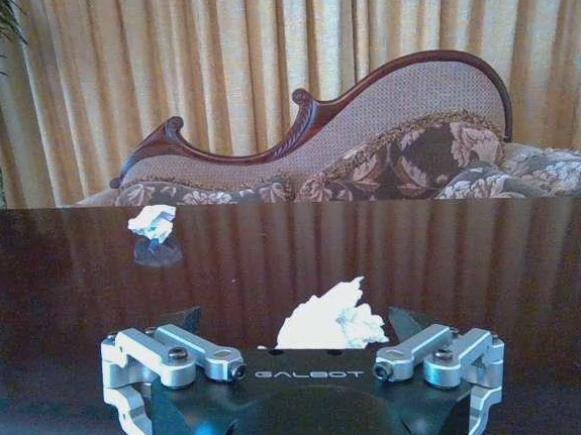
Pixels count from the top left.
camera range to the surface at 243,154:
2.2 m
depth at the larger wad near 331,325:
0.2 m
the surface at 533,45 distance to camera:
2.0 m
